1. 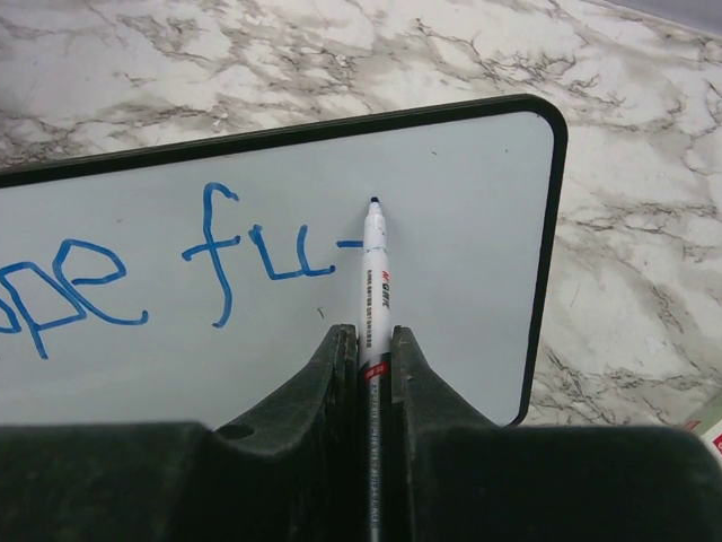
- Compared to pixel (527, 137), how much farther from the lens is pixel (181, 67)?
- 23.1 cm
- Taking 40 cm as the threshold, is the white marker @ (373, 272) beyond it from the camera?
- No
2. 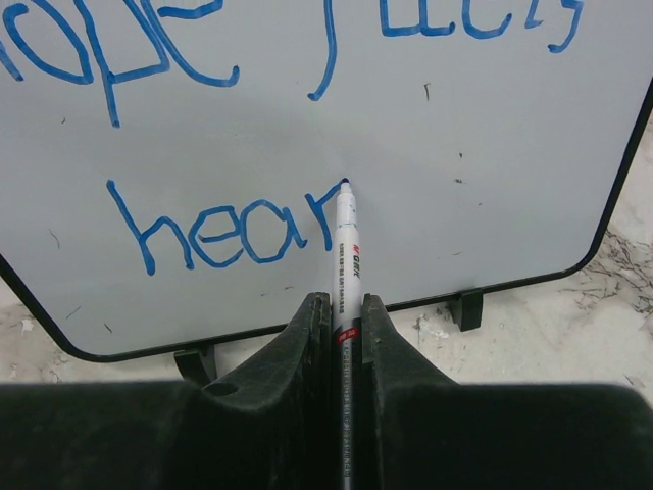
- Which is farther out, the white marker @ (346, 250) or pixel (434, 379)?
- The white marker @ (346, 250)
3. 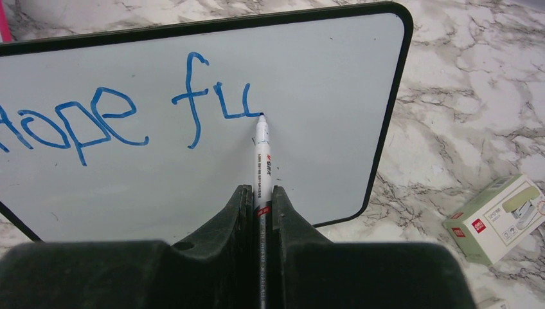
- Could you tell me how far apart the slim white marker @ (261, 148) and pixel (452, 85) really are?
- 36.2 cm
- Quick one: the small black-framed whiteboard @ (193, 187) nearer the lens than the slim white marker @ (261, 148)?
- No
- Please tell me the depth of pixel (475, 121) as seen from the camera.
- 38.2 cm
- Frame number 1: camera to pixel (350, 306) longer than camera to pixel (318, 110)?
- No
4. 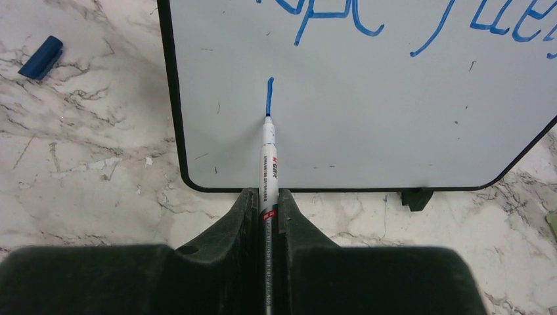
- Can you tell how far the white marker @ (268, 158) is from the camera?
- 15.7 cm
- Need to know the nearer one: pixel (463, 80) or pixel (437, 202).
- Pixel (463, 80)
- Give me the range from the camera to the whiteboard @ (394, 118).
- 20.5 cm
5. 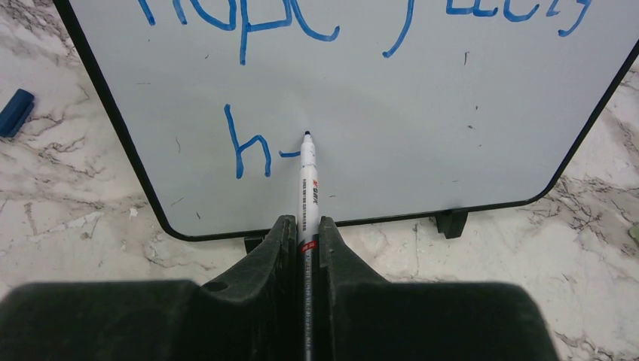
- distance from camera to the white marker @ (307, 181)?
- 16.0 cm
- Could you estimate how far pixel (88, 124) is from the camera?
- 26.9 cm
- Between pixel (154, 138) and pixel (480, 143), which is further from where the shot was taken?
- Pixel (480, 143)
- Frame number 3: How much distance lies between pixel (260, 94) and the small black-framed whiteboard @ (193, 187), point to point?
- 9.4 cm
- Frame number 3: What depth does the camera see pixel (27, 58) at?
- 14.3 cm
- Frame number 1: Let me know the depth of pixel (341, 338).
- 12.1 cm
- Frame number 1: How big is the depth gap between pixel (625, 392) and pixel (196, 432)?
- 30.5 cm
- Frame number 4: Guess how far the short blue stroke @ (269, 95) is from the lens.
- 18.0 cm
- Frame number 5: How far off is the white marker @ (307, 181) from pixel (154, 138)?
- 9.3 cm
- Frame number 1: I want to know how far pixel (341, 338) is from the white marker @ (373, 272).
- 4.2 cm
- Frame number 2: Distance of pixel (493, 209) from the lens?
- 21.2 cm
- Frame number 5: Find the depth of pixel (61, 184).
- 25.6 cm
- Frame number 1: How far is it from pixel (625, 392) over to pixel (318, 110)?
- 32.1 cm
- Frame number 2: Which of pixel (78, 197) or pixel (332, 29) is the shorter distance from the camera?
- Pixel (332, 29)
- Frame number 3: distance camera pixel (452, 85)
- 39.3 cm
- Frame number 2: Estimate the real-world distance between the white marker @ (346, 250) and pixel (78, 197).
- 11.3 cm
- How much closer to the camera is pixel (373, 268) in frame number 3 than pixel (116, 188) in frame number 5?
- 23.0 cm
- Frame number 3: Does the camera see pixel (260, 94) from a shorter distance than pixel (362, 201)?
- Yes
